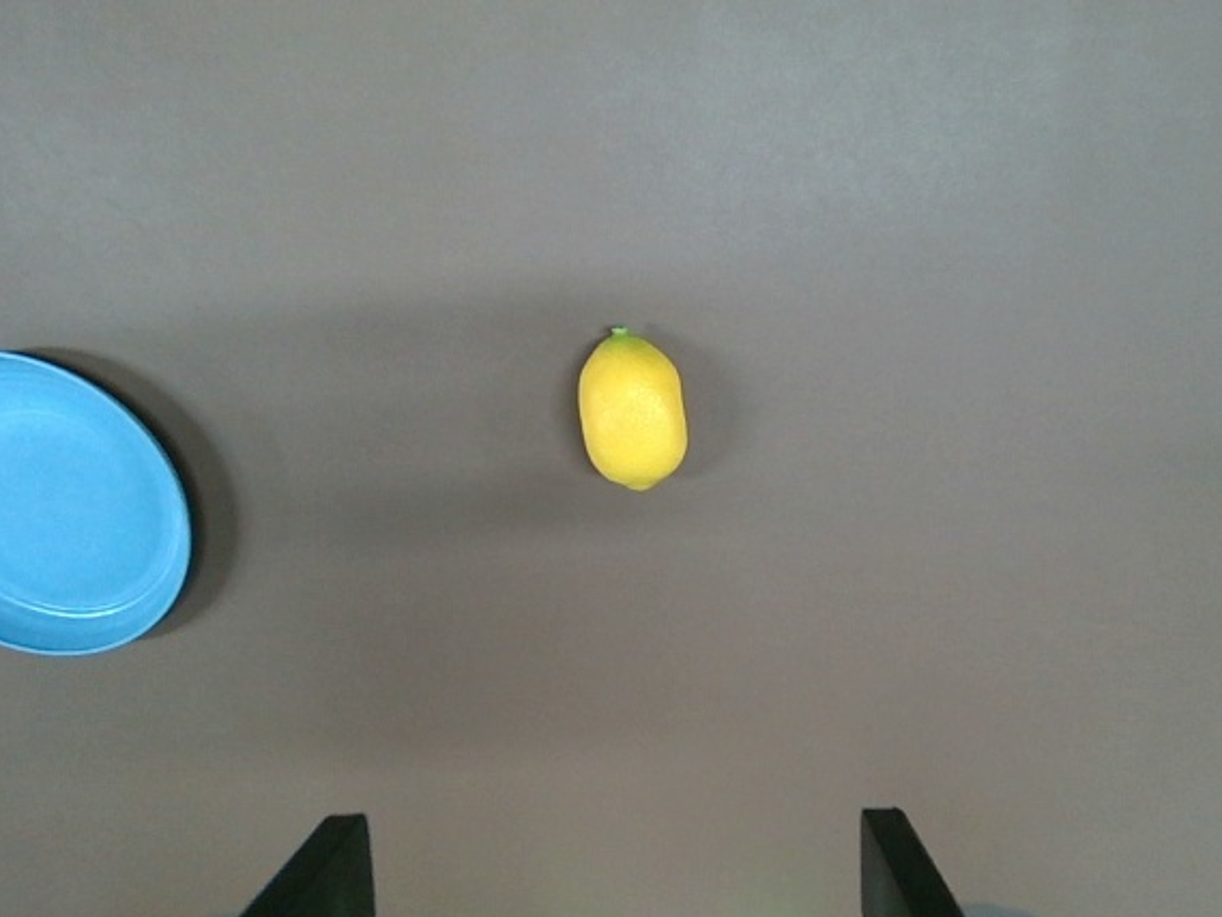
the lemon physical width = 2.3 inches
